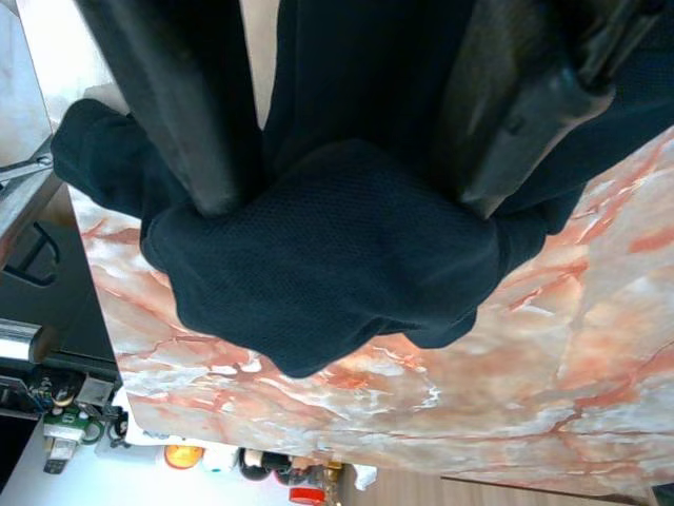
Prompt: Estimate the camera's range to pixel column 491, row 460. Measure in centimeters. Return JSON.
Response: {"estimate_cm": 57.8}

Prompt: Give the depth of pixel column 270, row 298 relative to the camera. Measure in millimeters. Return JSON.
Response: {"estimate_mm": 77}

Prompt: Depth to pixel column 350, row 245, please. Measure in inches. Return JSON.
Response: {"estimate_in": 2.8}

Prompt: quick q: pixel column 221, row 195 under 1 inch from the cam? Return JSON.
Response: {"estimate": false}

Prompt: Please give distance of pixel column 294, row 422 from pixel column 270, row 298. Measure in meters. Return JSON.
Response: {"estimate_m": 0.458}

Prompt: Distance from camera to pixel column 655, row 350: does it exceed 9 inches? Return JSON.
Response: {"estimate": true}

